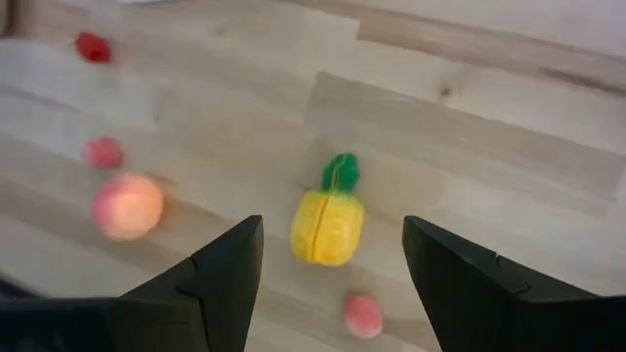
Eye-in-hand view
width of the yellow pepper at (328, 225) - 4.3 cm
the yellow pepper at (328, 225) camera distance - 20.6 cm
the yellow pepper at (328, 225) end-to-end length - 7.9 cm
